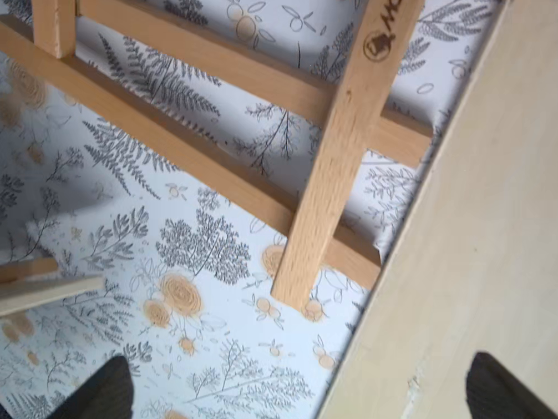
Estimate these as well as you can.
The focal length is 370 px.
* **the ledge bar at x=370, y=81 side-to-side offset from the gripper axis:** 2.9 cm to the right
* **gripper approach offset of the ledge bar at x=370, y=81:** 8.9 cm
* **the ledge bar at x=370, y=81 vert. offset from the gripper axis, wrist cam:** 4.7 cm up
